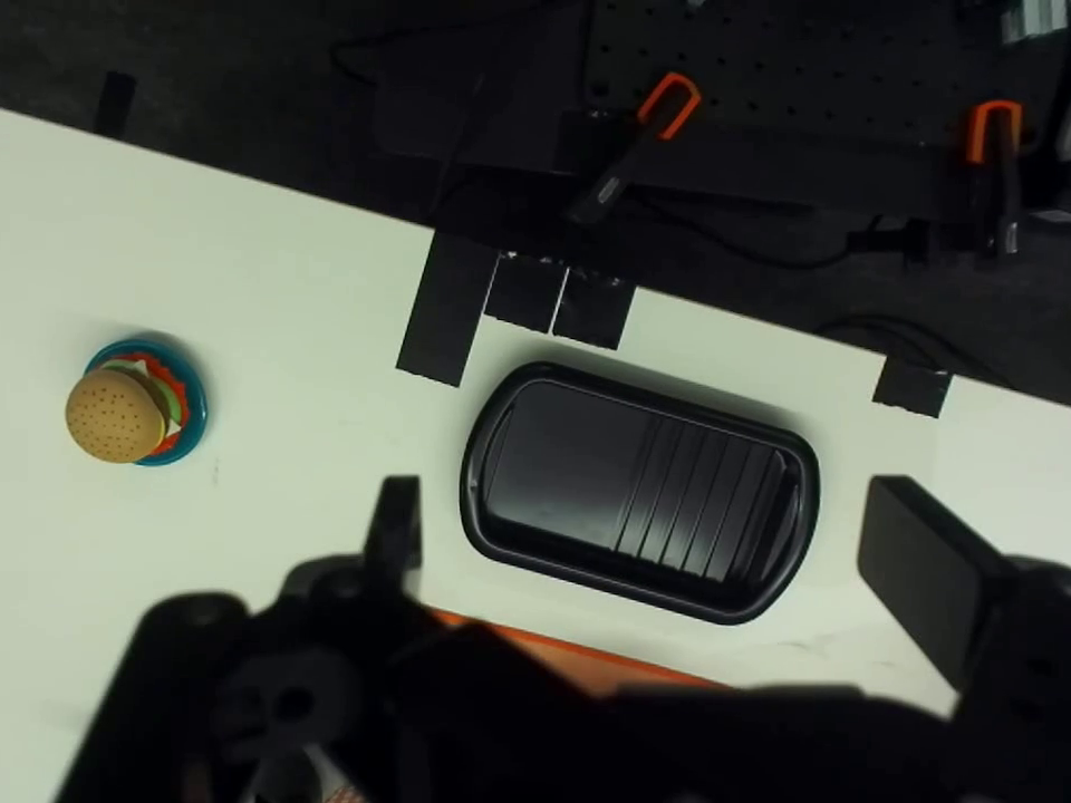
The black baking tray — how wide is it in reality? Roughly is fine.
The true width of the black baking tray is 151 millimetres.
Length of the black baking tray (longest side)? Roughly is fine.
A ruler laid along the black baking tray would read about 261 millimetres.
Estimate the distance that separates the toy burger at pixel (117, 415) and the black baking tray at pixel (632, 492). Roughly is fine.
Straight-line distance, the toy burger to the black baking tray: 375 millimetres.
